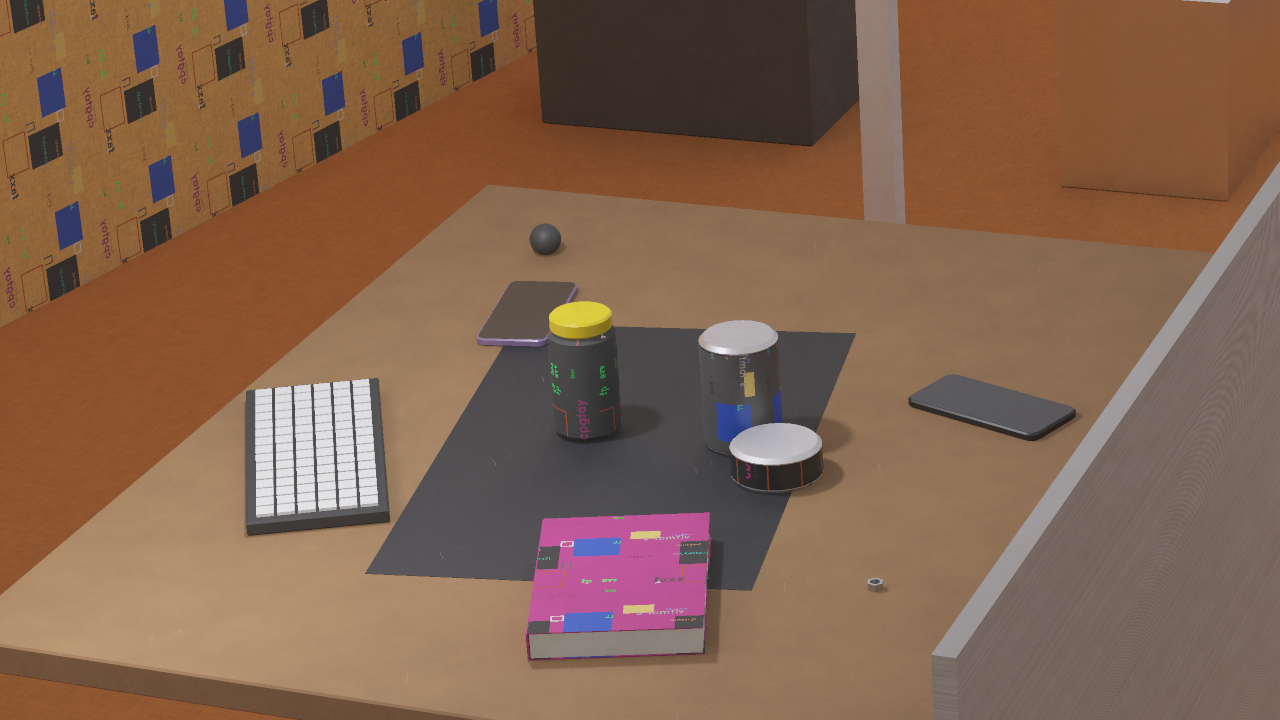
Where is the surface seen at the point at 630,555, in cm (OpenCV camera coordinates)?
(-0.8, 17.0, 330.9)

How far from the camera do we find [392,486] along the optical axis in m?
3.53

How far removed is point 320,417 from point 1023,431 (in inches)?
26.41

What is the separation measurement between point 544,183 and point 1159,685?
337.4 centimetres

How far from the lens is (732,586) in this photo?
3299 millimetres

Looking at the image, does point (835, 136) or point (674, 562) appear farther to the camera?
point (835, 136)

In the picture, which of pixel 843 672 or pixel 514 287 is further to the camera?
pixel 514 287

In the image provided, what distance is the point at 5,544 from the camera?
553.7cm

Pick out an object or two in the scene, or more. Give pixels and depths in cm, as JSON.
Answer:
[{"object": "keyboard", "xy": [315, 457], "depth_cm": 356.5}, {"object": "can", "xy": [738, 380], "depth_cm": 350.4}]

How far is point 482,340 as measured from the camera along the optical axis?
3813 mm

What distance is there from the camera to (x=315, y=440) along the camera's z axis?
11.811 feet

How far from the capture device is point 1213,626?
366.4 cm

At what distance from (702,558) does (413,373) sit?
1.866ft

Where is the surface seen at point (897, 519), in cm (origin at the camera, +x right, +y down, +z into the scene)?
(23.0, 14.3, 340.0)

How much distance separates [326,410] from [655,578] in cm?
51.9

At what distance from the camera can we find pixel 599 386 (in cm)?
356.7

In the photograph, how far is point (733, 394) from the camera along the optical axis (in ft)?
11.52

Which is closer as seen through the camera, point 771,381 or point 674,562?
point 674,562
